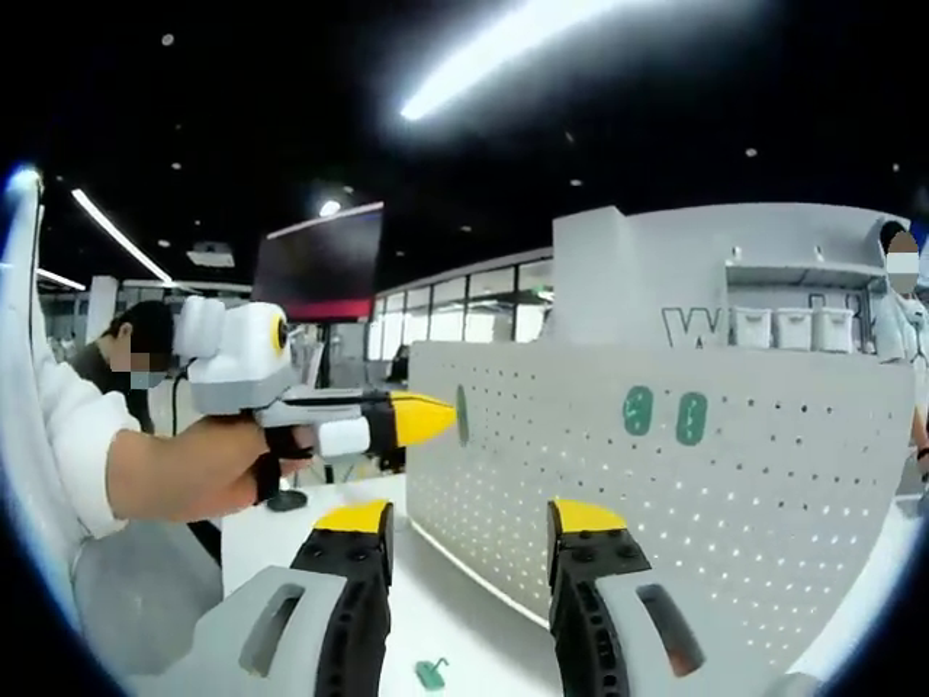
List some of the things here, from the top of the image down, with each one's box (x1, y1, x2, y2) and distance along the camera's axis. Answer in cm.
black television screen: [253, 203, 383, 322]; 82.8 cm
green oval plastic piece: [623, 386, 653, 436]; 24.4 cm
green oval plastic piece: [676, 392, 708, 446]; 20.4 cm
black computer mouse: [266, 489, 308, 513]; 53.4 cm

